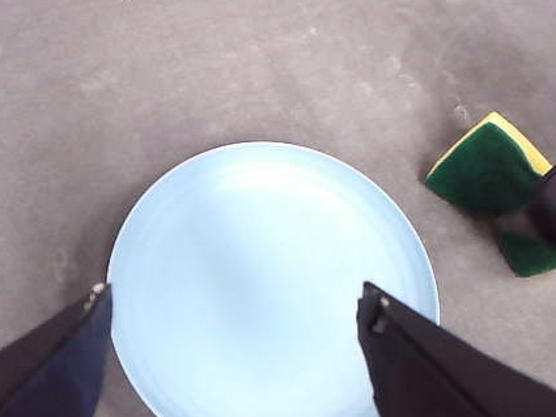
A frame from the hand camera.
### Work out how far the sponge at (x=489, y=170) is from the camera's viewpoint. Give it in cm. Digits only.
38.8

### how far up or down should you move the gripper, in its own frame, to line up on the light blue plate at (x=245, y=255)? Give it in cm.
10.8 down

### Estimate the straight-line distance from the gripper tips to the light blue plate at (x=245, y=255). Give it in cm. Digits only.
25.7

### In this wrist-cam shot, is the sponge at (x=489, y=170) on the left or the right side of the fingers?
right

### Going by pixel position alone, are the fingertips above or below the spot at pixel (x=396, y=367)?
above

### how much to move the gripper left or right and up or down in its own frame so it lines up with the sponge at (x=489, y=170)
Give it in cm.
16.5 right and 5.6 down

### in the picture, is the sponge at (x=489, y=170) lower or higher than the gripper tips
higher

